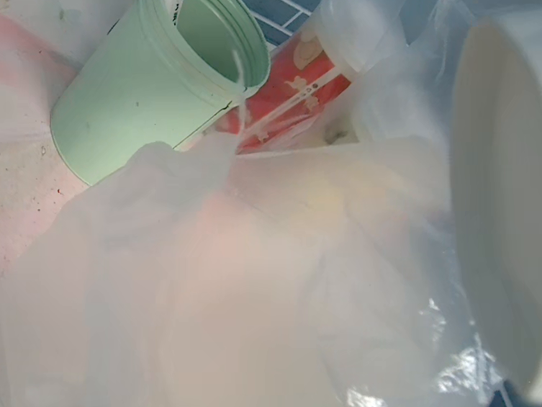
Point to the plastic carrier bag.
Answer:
[165, 288]

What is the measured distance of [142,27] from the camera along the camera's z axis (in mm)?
306

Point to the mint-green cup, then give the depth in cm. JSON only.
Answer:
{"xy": [155, 78], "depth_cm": 31.1}

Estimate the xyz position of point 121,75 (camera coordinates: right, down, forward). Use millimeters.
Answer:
(-101, -82, 321)

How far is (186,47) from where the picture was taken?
0.297 meters

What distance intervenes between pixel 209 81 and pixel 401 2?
0.649 feet

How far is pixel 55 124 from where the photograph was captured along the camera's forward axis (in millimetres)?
380

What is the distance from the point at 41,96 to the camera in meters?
0.390

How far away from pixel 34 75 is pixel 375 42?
11.45 inches

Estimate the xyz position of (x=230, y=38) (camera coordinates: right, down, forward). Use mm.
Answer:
(-30, -112, 362)

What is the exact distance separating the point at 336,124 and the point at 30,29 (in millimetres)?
283

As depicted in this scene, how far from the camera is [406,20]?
1.402 feet

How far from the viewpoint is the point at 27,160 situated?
0.355m

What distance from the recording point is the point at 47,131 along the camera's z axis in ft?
1.250

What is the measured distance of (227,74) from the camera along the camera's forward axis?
0.354 metres
